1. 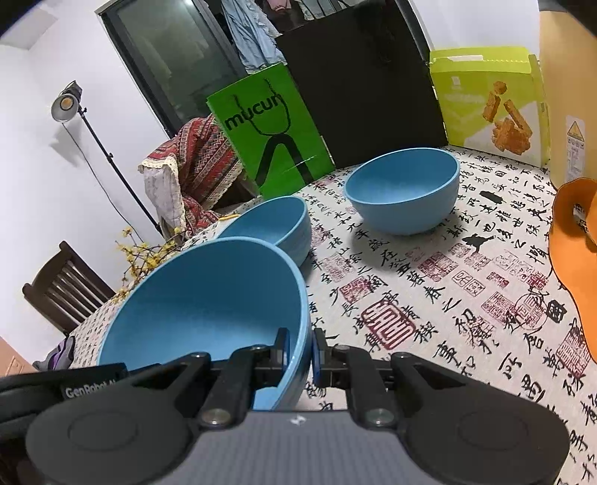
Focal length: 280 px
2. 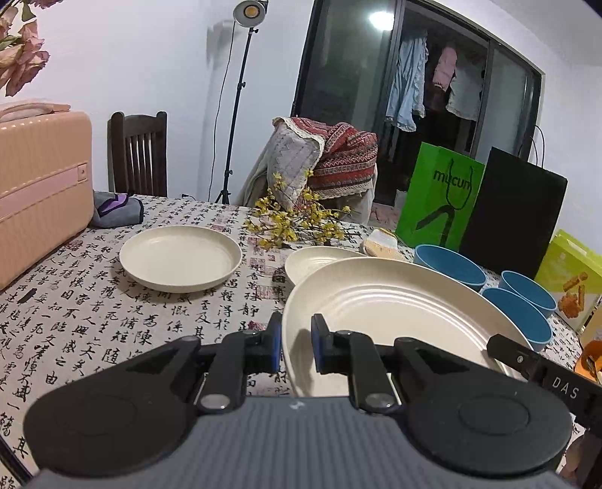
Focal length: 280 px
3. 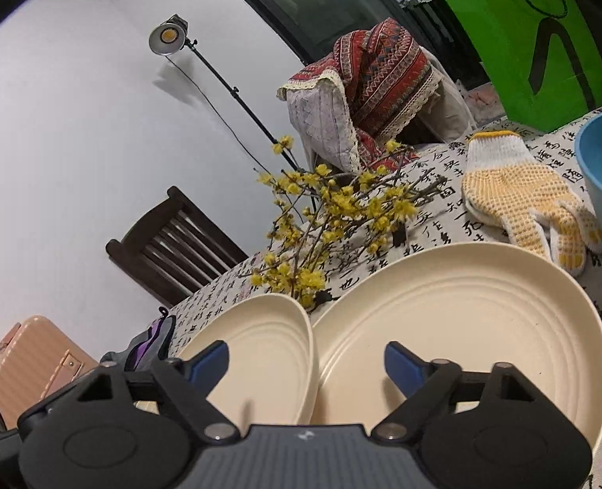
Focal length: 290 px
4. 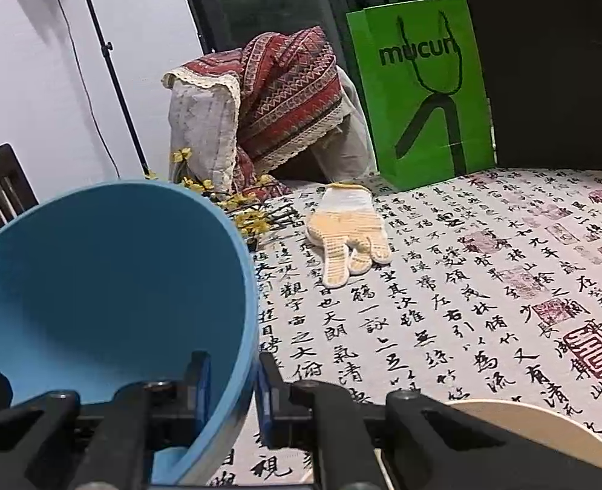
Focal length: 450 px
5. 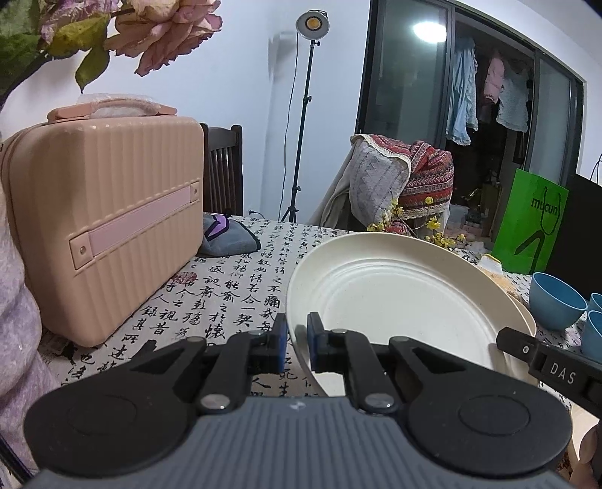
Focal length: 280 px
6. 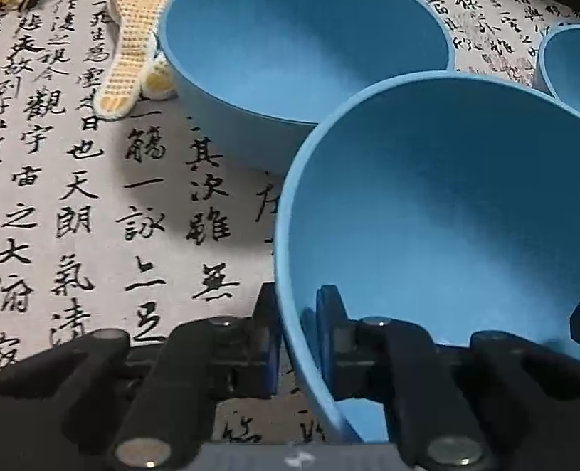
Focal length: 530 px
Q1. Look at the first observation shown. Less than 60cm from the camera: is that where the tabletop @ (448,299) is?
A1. Yes

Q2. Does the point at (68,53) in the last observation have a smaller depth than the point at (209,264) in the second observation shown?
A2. Yes

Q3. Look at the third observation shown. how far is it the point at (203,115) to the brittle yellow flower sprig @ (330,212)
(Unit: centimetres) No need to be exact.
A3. 154cm

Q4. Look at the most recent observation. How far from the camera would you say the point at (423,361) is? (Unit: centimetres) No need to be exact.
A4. 9cm

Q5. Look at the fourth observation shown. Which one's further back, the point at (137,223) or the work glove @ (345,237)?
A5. The work glove @ (345,237)

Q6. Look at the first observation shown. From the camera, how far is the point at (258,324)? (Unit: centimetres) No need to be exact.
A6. 19cm

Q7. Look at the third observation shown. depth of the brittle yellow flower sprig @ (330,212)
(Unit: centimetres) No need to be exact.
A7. 30cm

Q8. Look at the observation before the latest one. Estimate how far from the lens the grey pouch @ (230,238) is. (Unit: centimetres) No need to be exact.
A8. 54cm

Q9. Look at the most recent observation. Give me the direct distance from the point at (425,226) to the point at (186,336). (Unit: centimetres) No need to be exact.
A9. 13cm

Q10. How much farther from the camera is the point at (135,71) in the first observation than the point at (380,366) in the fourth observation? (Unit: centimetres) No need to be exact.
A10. 94cm

